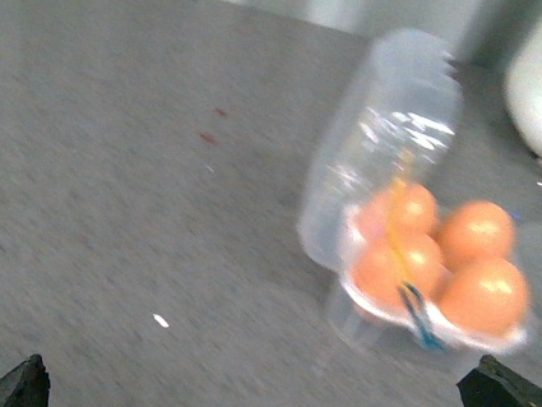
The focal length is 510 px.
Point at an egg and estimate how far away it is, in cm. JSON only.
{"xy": [486, 297], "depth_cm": 24.1}
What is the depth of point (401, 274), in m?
0.240
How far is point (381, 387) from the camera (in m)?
0.254
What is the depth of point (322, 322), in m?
0.279
